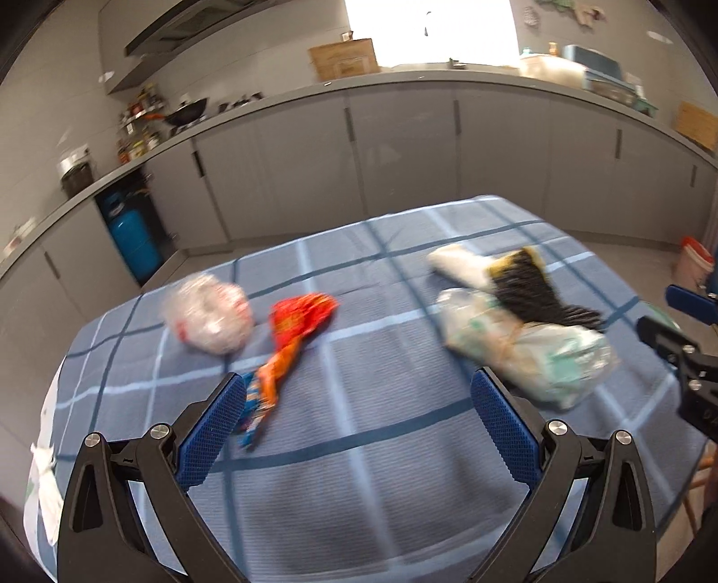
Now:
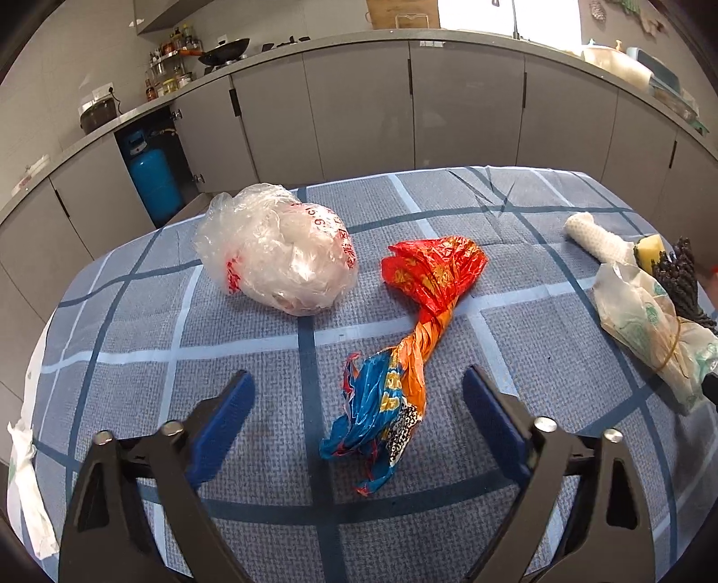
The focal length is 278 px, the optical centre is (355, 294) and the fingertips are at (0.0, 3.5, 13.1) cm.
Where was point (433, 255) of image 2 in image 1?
[287, 311]
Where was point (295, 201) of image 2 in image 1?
[212, 283]
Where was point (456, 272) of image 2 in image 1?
[301, 320]
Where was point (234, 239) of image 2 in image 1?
[179, 311]
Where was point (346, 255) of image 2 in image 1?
[241, 316]
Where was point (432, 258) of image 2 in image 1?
[286, 313]
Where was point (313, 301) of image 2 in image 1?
[225, 345]
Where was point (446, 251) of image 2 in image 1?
[294, 306]
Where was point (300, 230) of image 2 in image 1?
[214, 303]
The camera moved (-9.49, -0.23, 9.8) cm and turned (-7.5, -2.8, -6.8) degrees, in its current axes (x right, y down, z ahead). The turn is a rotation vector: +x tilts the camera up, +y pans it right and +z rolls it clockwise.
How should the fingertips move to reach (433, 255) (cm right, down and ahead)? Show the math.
Match in image 1: (287, 311)
Lens distortion: small
Corrected for the turn = (287, 311) rotated by (7.5, 2.8, 6.8) degrees = (302, 267)
Shift in x = 302 - 433 = -131 px
Pixels from centre = 302 - 355 = -53 px
Depth = (focal length × move right - pixels from centre × move ahead) / shift = (278 × (-9.49) - (-53) × 9.8) / (-131) = (-2638.22 - (-519.4)) / (-131) = -2118.82 / (-131) = 16.2 cm
Right of the camera ≈ 4.7 cm
Down from the camera ≈ -2.3 cm
From the fingertips = (right, down, depth) - fingertips = (4.7, -2.3, 16.2) - (0.0, 3.5, 13.1) = (4.7, -5.8, 3.1) cm
Between the fingers? no
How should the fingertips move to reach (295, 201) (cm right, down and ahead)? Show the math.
Match in image 1: (212, 283)
Lens distortion: too large to triangulate
Depth by eye ≈ 17.7 cm
Right of the camera ≈ -4.1 cm
Down from the camera ≈ -6.3 cm
From the fingertips = (right, down, depth) - fingertips = (-4.1, -6.3, 17.7) - (0.0, 3.5, 13.1) = (-4.1, -9.8, 4.6) cm
Between the fingers? no
